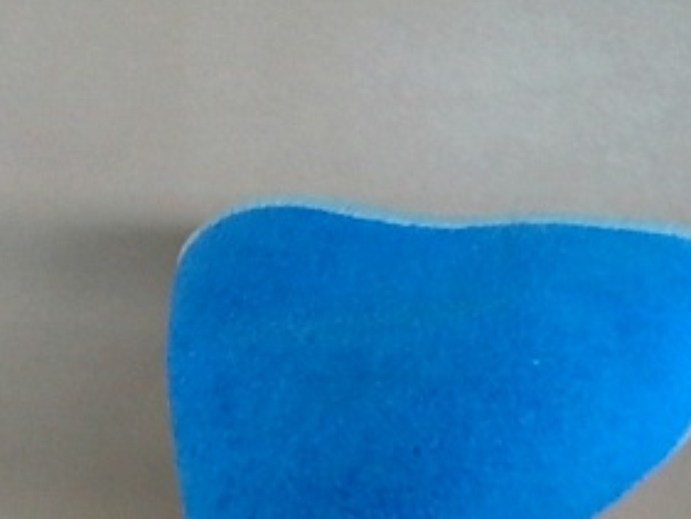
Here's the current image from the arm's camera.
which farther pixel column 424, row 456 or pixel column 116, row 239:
pixel column 116, row 239
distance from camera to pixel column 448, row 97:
45.9 cm
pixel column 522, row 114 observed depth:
45.8 cm
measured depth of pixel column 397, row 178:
46.4 cm
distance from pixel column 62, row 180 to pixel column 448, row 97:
19.5 cm
